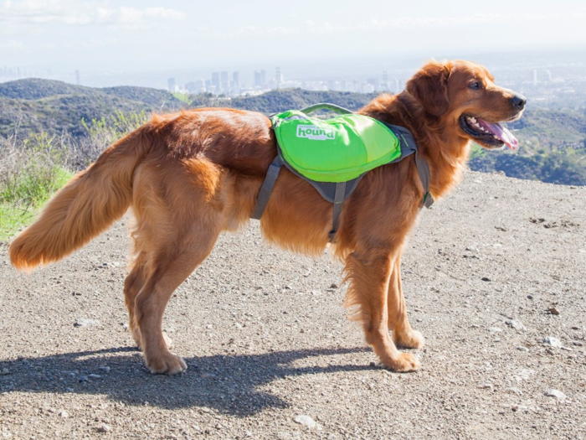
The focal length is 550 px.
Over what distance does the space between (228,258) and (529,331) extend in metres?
3.07

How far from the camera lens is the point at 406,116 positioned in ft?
13.6

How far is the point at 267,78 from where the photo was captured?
70.6 meters

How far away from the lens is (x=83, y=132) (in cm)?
1714

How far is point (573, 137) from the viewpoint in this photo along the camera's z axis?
27.5m

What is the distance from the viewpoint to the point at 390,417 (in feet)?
10.5

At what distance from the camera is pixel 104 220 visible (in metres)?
3.70

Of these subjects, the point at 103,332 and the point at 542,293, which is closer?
the point at 103,332

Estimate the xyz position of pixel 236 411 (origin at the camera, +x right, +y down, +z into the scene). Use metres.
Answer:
(-0.33, 1.12, 3.21)

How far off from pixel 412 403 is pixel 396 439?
1.39ft

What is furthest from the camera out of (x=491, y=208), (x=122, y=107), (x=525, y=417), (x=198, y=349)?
(x=122, y=107)

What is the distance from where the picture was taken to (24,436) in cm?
287

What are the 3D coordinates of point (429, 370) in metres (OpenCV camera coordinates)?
(0.96, 1.06, 3.89)

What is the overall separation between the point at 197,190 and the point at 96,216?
0.75m

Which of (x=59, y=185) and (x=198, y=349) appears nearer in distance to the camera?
(x=198, y=349)

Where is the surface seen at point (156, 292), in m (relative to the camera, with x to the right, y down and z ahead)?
(-0.89, 0.48, 3.59)

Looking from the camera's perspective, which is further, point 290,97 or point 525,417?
point 290,97

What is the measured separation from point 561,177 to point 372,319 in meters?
14.8

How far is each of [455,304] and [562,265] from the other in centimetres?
175

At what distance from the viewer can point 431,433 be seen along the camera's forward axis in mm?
3076

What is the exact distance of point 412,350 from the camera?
13.9 feet

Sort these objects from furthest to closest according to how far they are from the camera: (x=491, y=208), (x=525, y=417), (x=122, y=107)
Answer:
(x=122, y=107) → (x=491, y=208) → (x=525, y=417)

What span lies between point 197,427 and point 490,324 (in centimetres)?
268
